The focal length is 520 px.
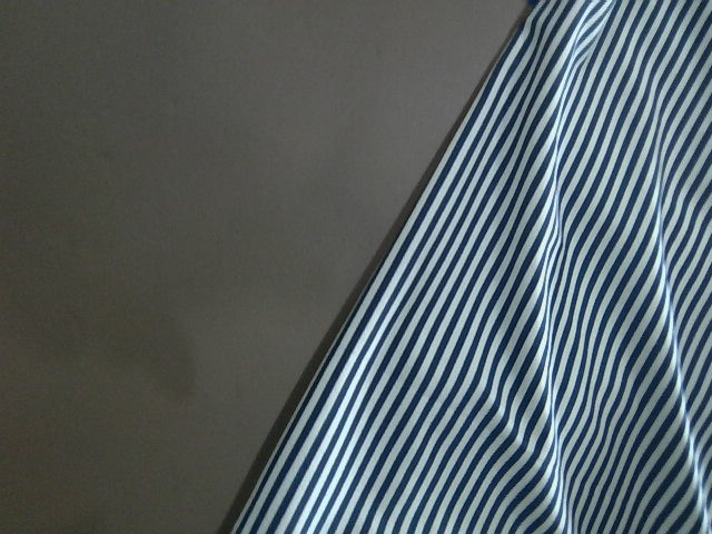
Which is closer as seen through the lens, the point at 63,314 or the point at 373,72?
the point at 63,314

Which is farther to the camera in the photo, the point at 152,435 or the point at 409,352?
the point at 409,352

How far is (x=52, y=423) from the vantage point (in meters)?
0.191

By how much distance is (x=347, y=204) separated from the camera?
8.30 inches

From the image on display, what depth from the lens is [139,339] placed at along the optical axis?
0.644ft

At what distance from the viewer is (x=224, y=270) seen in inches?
7.96

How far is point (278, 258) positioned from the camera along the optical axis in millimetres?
205

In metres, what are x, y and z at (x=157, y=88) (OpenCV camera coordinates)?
(-0.078, -0.072, 0.204)

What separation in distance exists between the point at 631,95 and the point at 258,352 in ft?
0.706

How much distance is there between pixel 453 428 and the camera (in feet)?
0.754

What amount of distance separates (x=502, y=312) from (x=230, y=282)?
12.0 centimetres

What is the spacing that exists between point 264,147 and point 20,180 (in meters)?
0.092

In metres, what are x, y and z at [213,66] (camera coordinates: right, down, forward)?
(-0.057, -0.082, 0.207)

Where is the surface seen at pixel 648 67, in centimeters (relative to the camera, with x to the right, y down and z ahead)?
(14.4, -10.0, 25.4)

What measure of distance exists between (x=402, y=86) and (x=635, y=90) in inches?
4.89

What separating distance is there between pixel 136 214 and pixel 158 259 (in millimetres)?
20

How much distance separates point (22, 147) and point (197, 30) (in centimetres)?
8.1

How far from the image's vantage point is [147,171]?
0.201 m

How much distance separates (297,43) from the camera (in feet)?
0.695

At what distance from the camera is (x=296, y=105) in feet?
0.690
